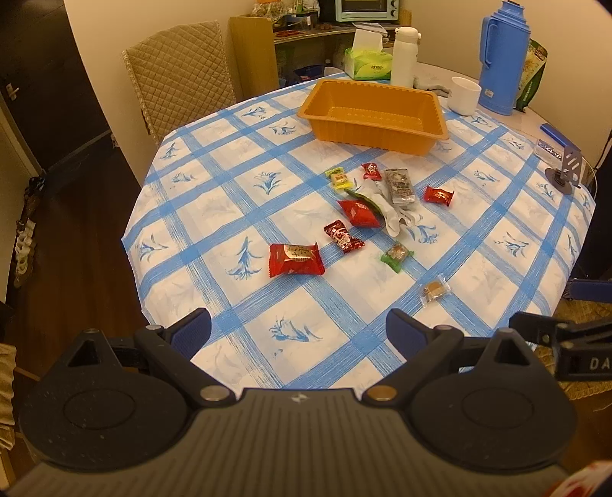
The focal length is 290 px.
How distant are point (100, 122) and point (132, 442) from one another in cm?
308.6

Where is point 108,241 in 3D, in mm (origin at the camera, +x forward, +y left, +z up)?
(1487, 1178, 4)

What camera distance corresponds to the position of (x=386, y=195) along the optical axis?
43.3cm

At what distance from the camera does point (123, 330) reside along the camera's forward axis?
1.132 meters

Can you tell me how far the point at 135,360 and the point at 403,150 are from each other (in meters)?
0.527

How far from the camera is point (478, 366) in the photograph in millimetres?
63

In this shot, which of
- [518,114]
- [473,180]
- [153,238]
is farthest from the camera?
[518,114]

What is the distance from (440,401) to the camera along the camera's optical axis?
0.170 feet

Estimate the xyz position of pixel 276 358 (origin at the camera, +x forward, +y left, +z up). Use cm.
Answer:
(29.6, 2.4, -12.9)

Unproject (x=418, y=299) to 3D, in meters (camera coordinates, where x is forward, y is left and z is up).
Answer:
(0.325, -0.147, -0.071)

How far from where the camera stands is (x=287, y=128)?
0.573m

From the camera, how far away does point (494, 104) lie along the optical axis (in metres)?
0.615

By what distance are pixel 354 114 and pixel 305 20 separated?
856 mm

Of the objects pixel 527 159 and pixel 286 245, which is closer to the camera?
pixel 286 245

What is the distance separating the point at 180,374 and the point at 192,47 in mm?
1309

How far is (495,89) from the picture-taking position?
586 mm

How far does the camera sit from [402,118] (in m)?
0.582

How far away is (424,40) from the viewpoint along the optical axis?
119.6cm

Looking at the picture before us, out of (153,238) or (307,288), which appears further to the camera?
(153,238)

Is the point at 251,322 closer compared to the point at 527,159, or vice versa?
the point at 251,322

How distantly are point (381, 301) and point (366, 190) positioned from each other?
0.606ft

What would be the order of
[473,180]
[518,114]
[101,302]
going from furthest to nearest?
[101,302]
[518,114]
[473,180]

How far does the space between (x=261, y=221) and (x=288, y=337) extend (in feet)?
0.589
